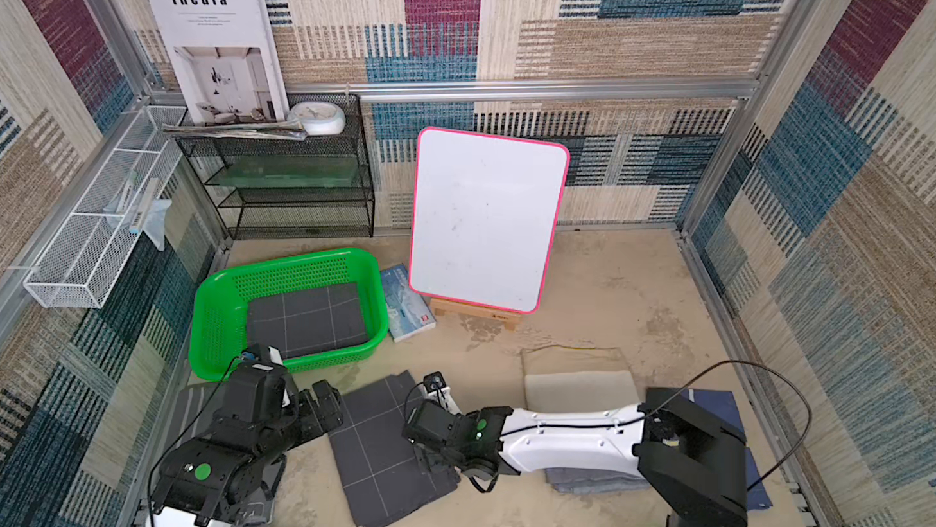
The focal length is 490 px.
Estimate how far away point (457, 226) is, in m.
0.962
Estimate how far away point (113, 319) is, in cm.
85.4
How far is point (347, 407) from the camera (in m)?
0.916
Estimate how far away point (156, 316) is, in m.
0.983
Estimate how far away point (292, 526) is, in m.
0.808
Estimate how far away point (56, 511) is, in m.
0.724
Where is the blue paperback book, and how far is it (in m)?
(411, 315), 1.046 m
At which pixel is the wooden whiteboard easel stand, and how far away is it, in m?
(510, 320), 0.999 m
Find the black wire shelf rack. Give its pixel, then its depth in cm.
(318, 184), 95.3 cm
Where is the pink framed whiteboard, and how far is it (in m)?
(463, 224), 0.956 m
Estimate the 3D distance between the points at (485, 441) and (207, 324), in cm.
65.4
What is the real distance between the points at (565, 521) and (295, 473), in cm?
47.3
